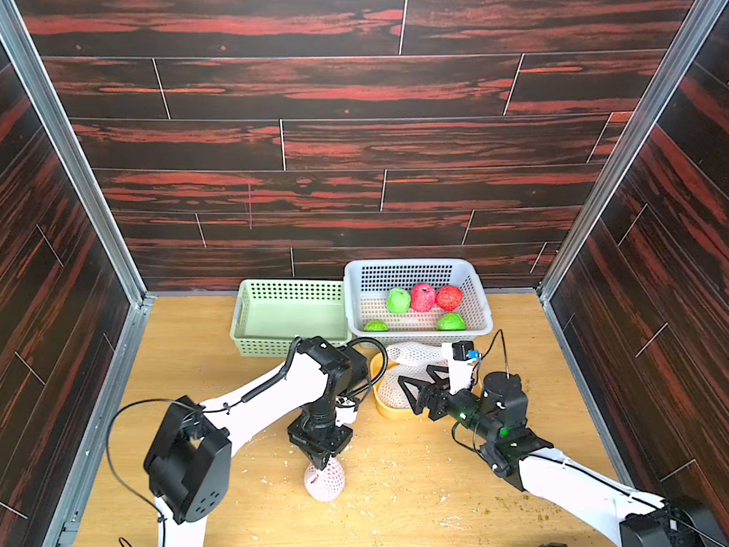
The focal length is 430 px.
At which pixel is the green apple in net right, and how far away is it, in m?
(399, 301), 1.129 m
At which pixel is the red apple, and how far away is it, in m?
(448, 299), 1.124 m
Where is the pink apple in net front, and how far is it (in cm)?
(423, 297), 112.1 cm
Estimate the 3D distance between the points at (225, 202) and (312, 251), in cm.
25.8
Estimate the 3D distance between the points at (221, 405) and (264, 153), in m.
0.620
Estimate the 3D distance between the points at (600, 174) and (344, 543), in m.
0.982
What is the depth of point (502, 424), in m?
0.661
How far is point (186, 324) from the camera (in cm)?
116.8
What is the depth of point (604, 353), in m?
1.007
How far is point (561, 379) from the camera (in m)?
1.038
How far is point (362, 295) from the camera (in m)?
1.202
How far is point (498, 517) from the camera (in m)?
0.844
